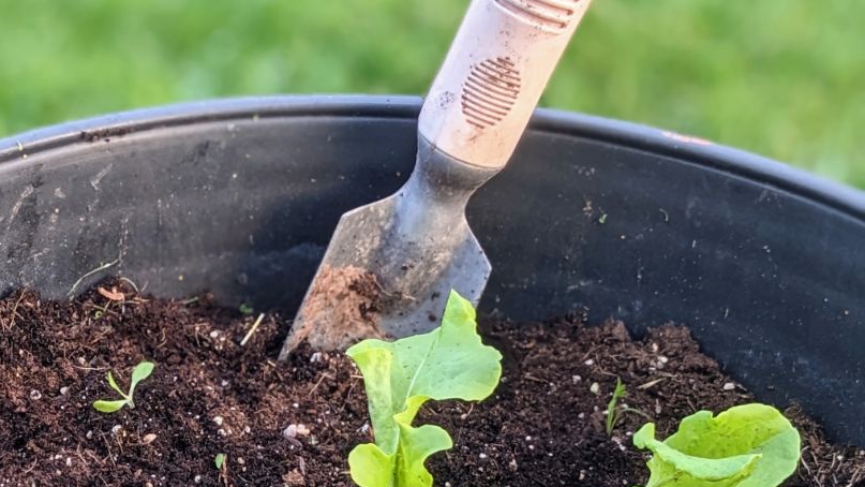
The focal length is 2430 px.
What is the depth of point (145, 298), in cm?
71.1
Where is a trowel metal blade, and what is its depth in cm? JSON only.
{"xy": [389, 277], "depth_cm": 69.3}
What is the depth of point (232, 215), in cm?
71.4
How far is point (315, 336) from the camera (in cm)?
70.3
